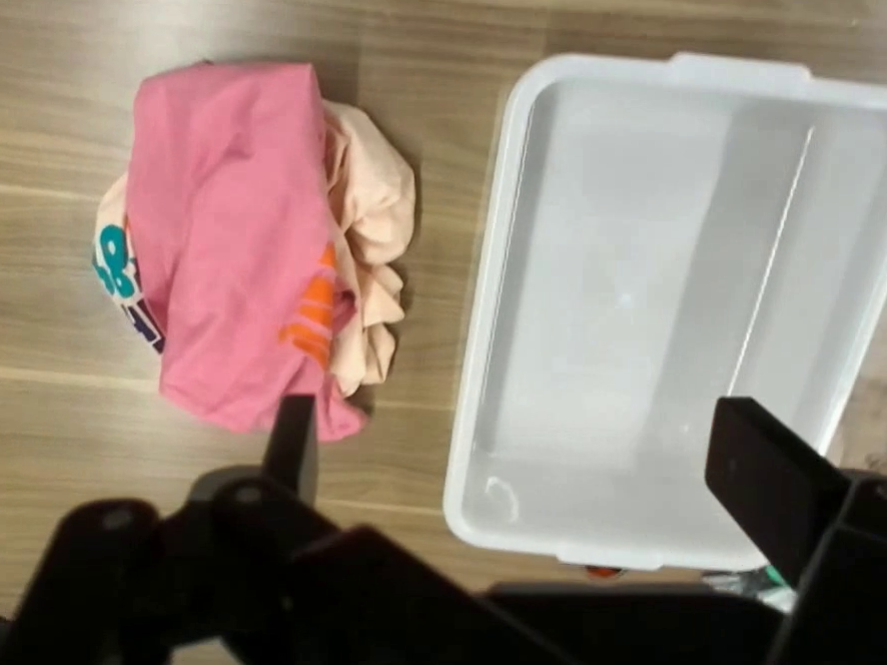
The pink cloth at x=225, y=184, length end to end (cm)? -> About 26.5 cm.
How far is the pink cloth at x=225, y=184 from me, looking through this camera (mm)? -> Depth: 487 mm.
